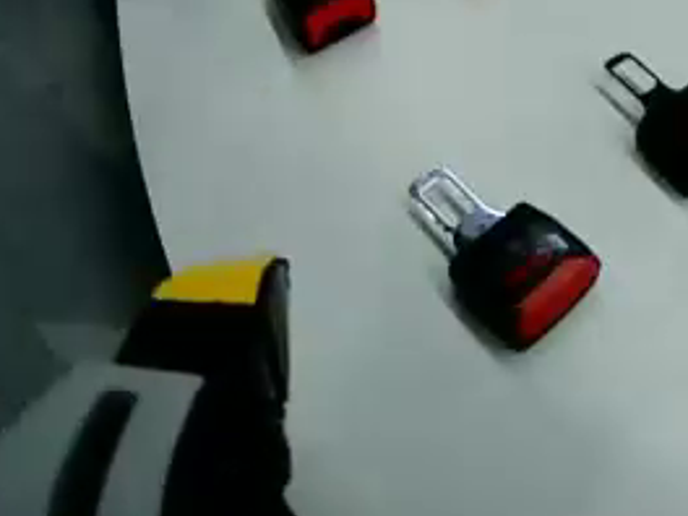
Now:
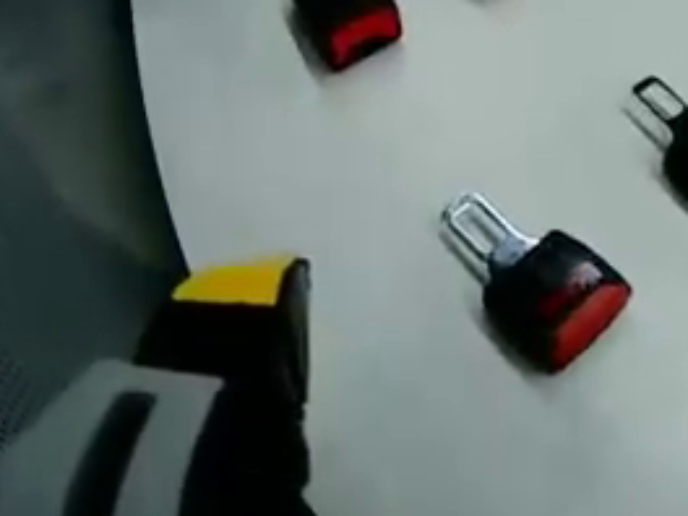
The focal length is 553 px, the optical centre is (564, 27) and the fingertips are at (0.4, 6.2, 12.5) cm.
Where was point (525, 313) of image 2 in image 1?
[493, 287]
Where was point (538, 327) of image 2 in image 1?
[505, 301]
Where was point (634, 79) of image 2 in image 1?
[606, 55]
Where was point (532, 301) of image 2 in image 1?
[500, 274]
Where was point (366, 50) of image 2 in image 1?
[341, 32]
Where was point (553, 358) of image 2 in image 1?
[521, 333]
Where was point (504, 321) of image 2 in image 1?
[471, 296]
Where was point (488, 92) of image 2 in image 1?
[460, 70]
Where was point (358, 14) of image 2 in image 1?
out of view
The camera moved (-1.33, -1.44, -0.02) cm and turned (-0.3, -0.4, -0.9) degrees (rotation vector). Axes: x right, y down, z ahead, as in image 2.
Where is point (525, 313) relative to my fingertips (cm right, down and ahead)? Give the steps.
Match in image 1: (493, 287)
Lens distortion: too large to triangulate
Estimated depth ≈ 19.7 cm
Right of the camera ≈ -1.5 cm
Down from the camera ≈ 11.3 cm
From the fingertips = (right, down, depth) - fingertips = (-1.5, 11.3, 19.7) - (0.4, 6.2, 12.5) = (-1.9, 5.1, 7.2) cm
Would the fingertips close on that exact spot? no
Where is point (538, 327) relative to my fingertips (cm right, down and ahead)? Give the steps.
Match in image 1: (505, 301)
Lens distortion: too large to triangulate
Estimated depth ≈ 19.2 cm
Right of the camera ≈ -1.0 cm
Down from the camera ≈ 11.6 cm
From the fingertips = (right, down, depth) - fingertips = (-1.0, 11.6, 19.2) - (0.4, 6.2, 12.5) = (-1.4, 5.4, 6.7) cm
Would the fingertips close on that exact spot? no
